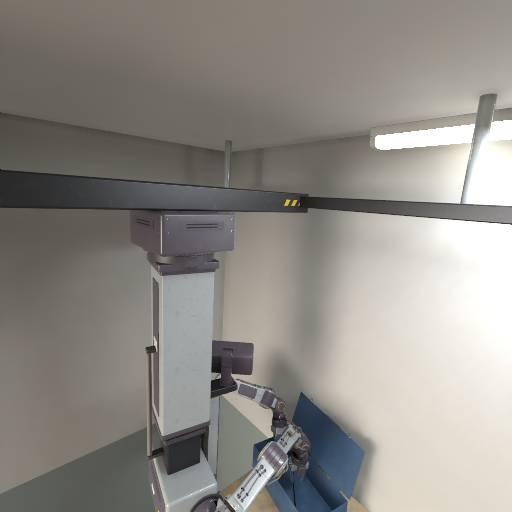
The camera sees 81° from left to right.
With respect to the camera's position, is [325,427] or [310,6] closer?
[310,6]

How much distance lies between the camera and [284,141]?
1348mm

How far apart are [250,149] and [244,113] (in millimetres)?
710

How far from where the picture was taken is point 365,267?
1.176 m

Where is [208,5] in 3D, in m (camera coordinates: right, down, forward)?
(-0.065, -0.343, 0.411)

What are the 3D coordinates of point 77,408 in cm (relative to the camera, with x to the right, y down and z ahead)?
(-87.7, 74.9, 147.4)

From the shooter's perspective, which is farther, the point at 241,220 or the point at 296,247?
the point at 241,220

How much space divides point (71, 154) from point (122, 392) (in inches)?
47.78

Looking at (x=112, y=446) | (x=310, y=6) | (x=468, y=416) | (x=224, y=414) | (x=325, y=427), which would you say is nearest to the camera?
(x=310, y=6)

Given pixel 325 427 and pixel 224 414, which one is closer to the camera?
pixel 325 427

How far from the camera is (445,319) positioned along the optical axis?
3.206 ft

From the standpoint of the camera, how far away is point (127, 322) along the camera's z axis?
1560mm

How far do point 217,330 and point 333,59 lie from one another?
169.6 centimetres

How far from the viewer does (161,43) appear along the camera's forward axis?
52.3 cm

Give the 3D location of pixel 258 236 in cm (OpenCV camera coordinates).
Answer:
(1.4, -10.7, 164.0)

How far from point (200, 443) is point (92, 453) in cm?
97.8

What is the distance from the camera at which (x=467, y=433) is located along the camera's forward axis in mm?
956

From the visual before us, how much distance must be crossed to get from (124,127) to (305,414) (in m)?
1.520

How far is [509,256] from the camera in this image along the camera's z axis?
2.761 feet

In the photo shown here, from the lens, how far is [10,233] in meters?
1.186

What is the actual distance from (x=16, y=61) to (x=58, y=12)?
289 millimetres

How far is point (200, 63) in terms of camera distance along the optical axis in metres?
0.594

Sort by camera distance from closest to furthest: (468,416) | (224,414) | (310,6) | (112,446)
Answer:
(310,6)
(468,416)
(112,446)
(224,414)
